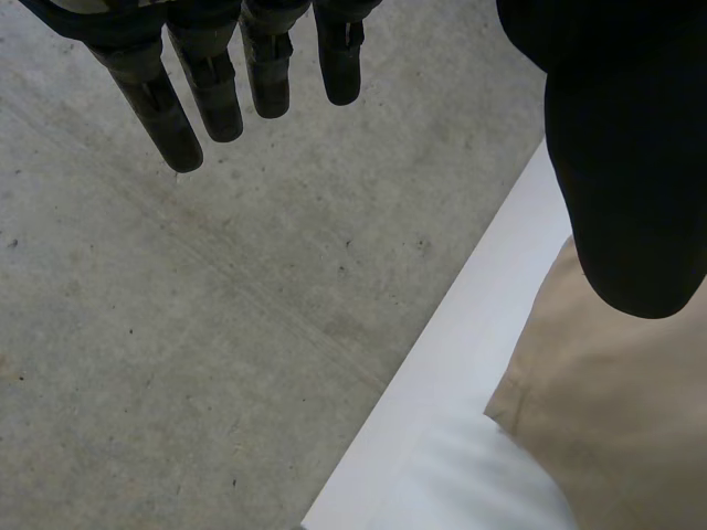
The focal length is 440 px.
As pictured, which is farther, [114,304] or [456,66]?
[456,66]

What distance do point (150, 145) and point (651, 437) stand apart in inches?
24.37

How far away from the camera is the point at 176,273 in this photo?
56.5 centimetres

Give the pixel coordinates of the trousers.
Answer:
[619, 420]

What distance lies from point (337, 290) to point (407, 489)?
297 millimetres

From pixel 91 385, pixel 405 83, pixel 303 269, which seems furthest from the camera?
pixel 405 83

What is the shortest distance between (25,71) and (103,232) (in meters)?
0.235

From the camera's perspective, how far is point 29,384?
496 mm

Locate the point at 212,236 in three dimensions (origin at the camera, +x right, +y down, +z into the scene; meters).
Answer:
(-0.192, -0.043, 0.587)

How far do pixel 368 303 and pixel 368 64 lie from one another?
0.392m

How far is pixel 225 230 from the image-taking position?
59.4cm

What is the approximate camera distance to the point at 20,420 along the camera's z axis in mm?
488

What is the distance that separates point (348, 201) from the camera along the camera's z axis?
25.74 inches

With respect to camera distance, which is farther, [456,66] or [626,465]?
[456,66]

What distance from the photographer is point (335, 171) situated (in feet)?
2.153

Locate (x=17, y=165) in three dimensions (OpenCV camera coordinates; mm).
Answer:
(-419, -129, 534)

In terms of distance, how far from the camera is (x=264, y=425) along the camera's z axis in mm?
562

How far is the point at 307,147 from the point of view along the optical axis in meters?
0.651
